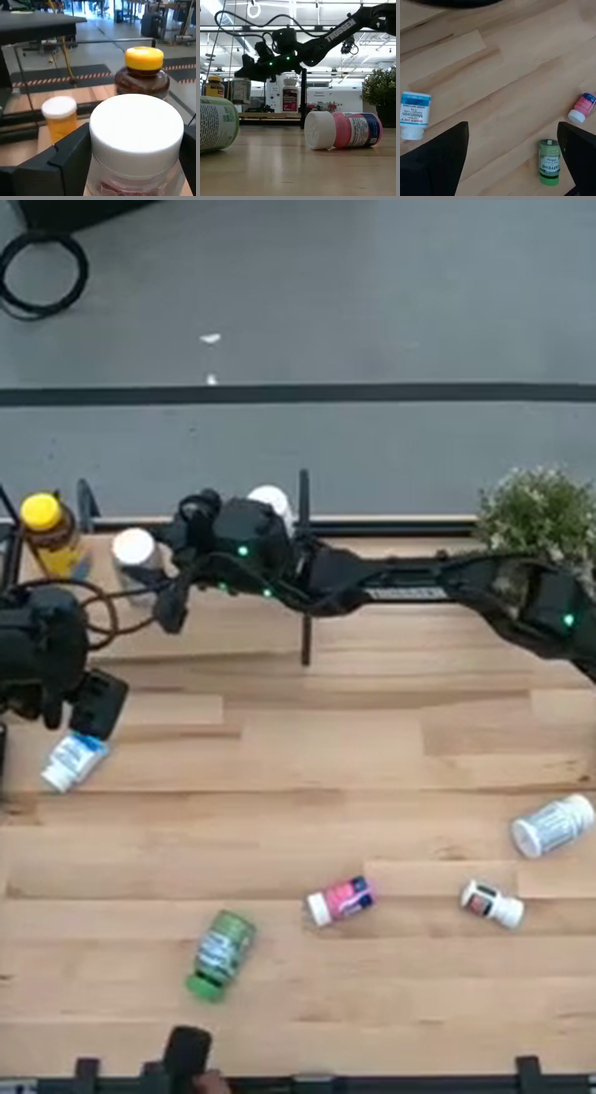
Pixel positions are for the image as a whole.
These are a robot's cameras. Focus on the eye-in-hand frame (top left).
Tell me the width of the cap @ x=109, y=163 in the real world.
(A) 2.0 cm
(B) 6.4 cm
(C) 4.4 cm
(D) 3.0 cm
Answer:
C
Report the point-to-point distance between the amber yellow-capped bottle @ x=143, y=73 and the white-capped medicine bottle @ x=136, y=128.
(A) 20.7 cm
(B) 13.2 cm
Answer:
B
Please tell me the depth of the amber yellow-capped bottle @ x=143, y=73 as seen from the camera.
(A) 20.9 cm
(B) 10.5 cm
Answer:
A
